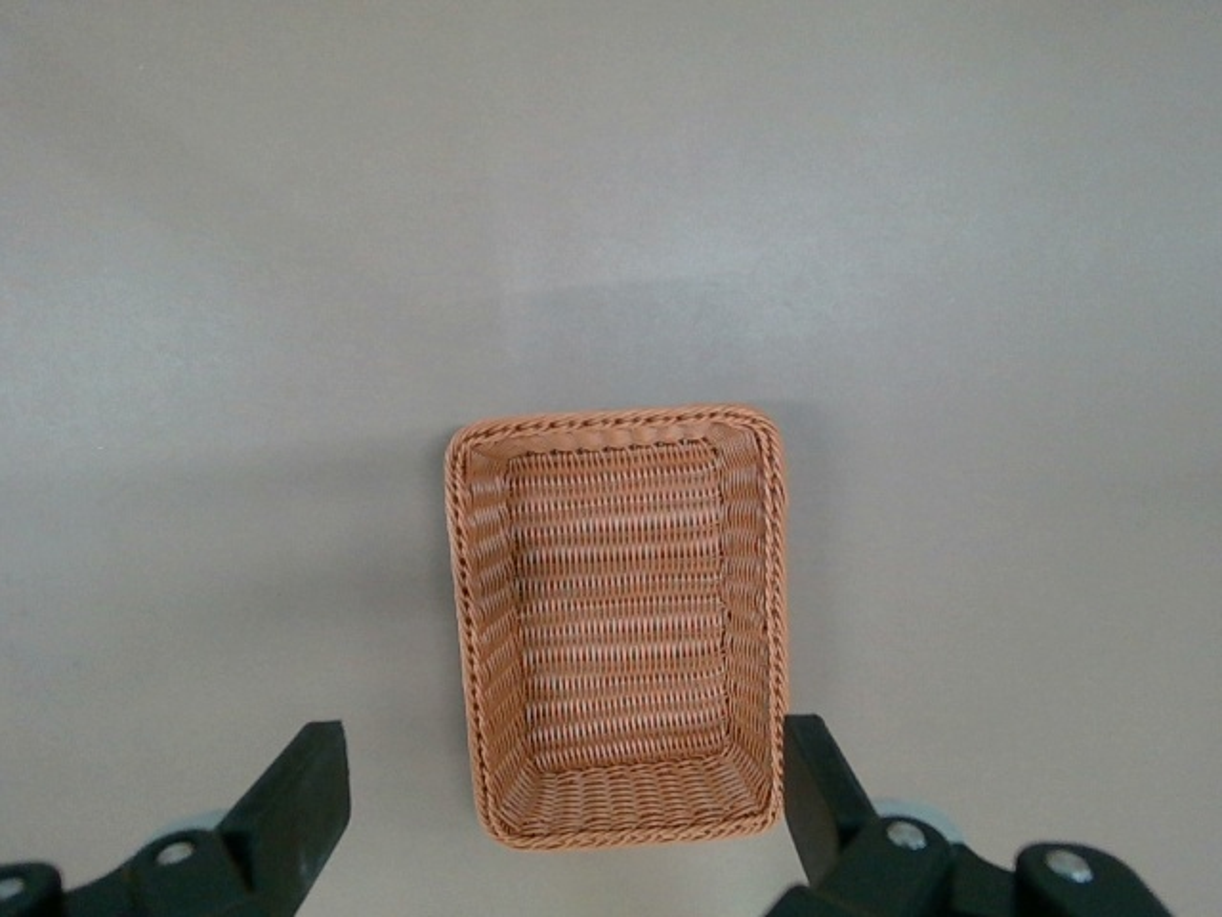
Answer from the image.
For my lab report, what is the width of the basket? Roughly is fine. 24 cm.
